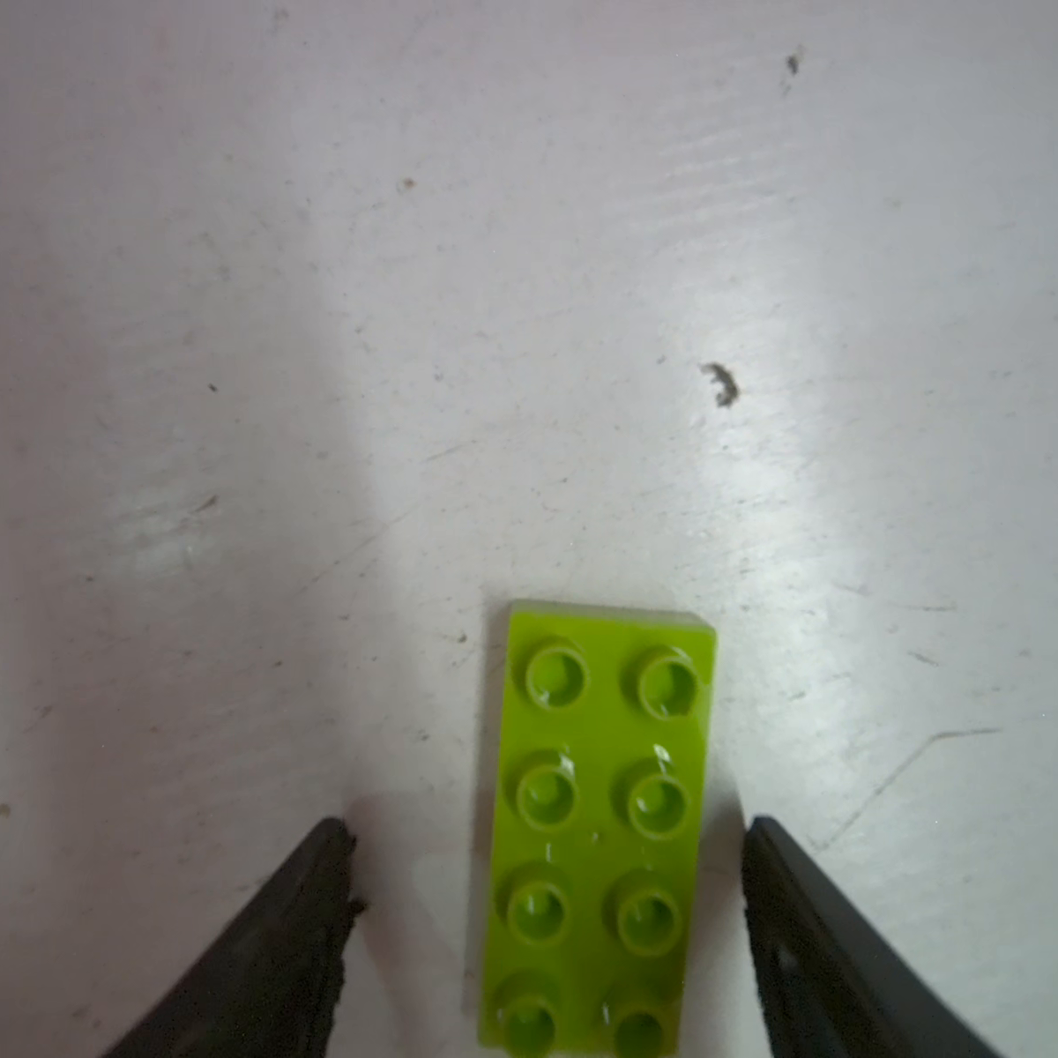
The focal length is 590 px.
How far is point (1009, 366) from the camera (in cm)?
9.8
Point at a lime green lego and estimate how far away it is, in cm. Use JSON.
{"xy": [607, 674], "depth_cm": 8.8}
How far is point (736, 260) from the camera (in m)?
0.096
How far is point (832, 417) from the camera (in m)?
0.097
